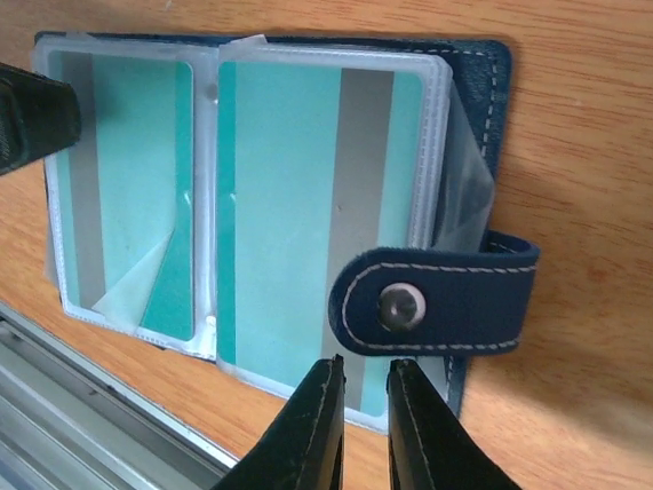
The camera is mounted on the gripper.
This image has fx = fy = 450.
Query: To line up with the gripper, should the cards travel right or left across the picture?
[A] left [B] right
Result: B
Query: In the picture, would the cards be moved right or left to get to the metal snap?
[A] right [B] left
Result: A
Query: quick one: in the image, would the cards go down or up to get to the metal snap?
[A] up [B] down
Result: B
